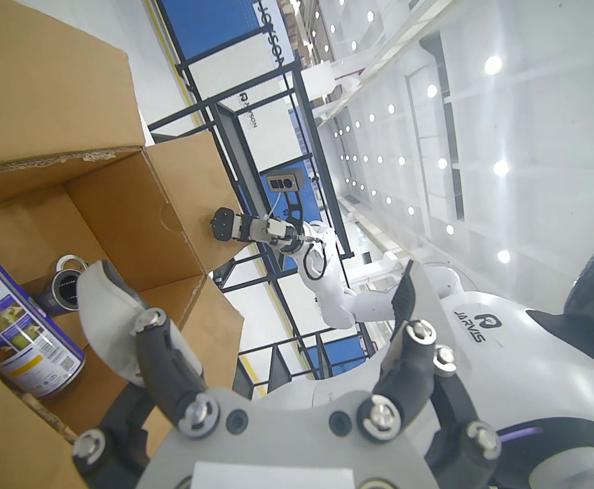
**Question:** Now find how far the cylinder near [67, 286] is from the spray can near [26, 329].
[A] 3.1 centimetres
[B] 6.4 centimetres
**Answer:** B

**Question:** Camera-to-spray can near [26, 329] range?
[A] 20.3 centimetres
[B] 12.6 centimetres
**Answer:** A

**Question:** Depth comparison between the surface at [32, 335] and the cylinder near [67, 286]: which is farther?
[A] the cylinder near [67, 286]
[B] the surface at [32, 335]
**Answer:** A

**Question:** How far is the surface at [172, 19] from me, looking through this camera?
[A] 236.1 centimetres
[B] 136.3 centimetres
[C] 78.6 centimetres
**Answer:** A

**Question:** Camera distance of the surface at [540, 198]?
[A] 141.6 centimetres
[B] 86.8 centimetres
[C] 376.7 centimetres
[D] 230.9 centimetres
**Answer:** C

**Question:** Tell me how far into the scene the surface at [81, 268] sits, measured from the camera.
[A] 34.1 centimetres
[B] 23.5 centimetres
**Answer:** A

